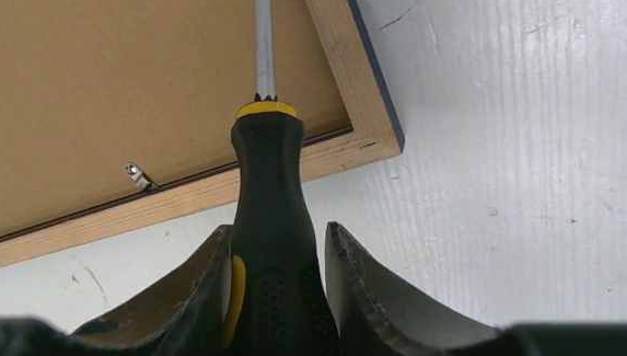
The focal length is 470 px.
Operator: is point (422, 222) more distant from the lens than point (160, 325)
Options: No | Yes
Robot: Yes
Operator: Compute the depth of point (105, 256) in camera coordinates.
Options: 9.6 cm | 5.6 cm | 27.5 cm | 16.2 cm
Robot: 27.5 cm
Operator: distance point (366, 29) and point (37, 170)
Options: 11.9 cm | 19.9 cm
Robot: 19.9 cm
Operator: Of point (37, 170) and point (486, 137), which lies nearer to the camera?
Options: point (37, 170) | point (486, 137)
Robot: point (486, 137)
